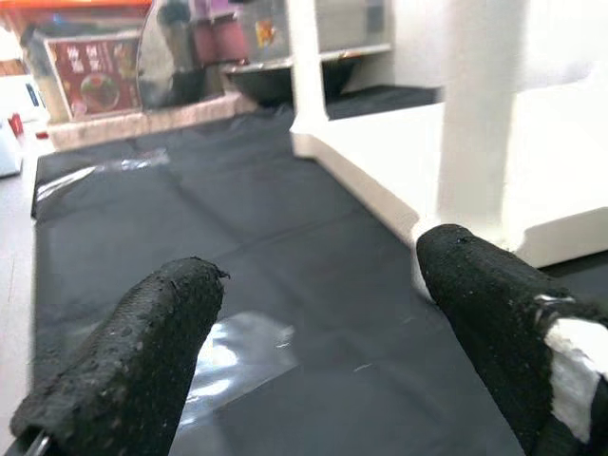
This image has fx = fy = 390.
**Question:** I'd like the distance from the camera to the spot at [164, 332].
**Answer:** 7.0 centimeters

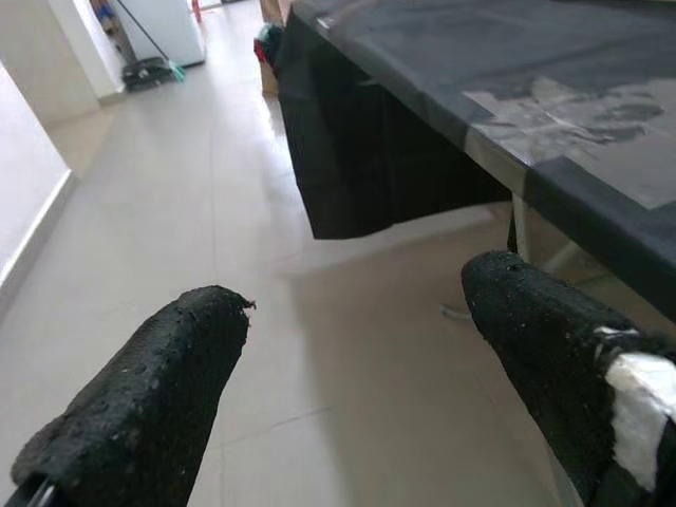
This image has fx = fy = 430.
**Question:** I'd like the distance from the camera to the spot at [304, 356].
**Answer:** 103.8 centimeters

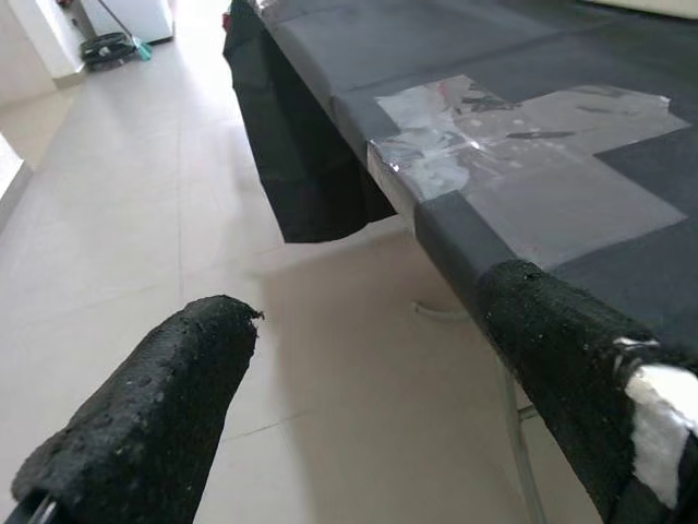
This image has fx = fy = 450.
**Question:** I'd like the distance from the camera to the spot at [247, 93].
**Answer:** 78.7 centimeters

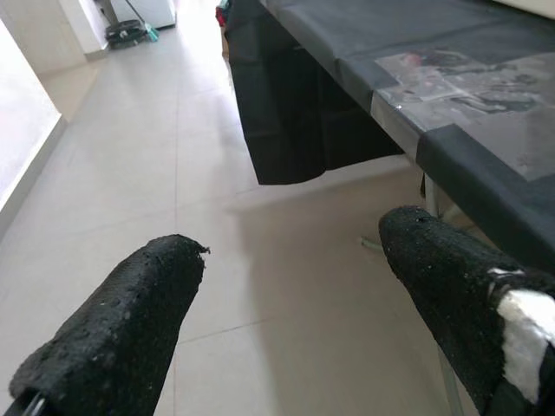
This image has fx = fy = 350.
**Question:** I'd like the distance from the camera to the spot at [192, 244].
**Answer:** 9.8 centimeters

